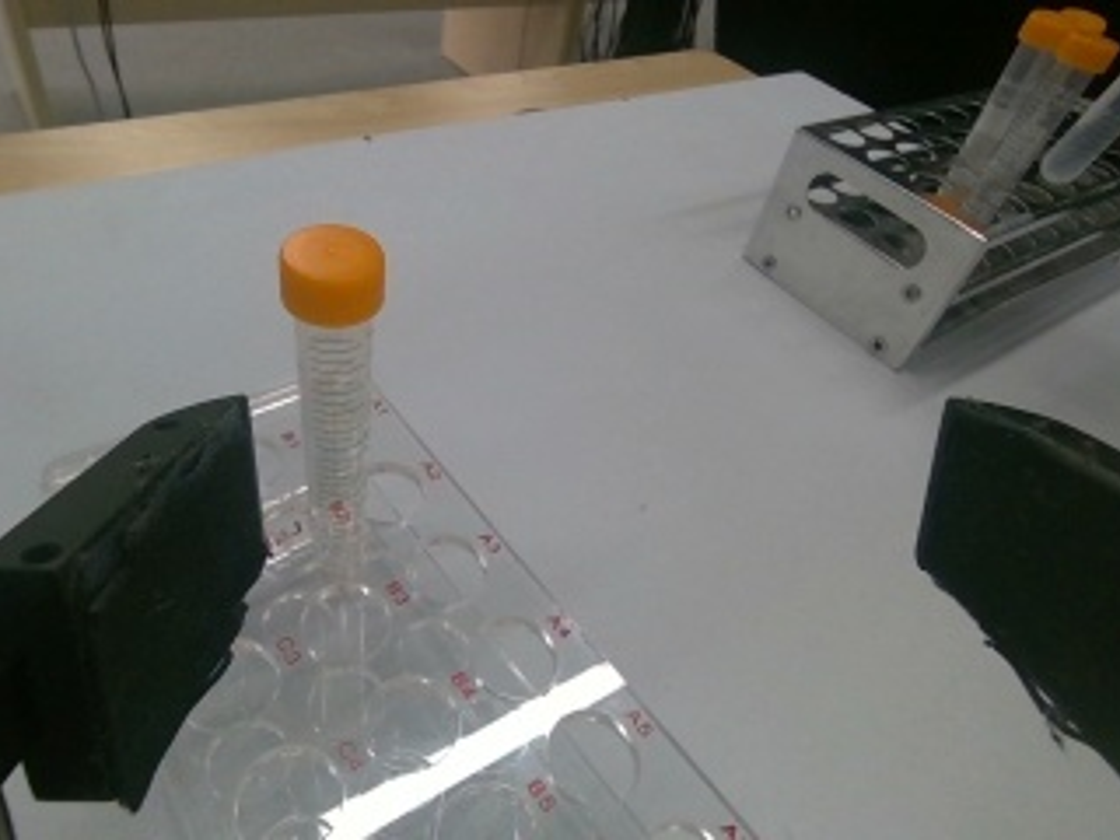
* **the orange cap near (334, 260) width (real):** 0.02 metres
* **distance camera to the orange cap near (334, 260):** 0.15 metres
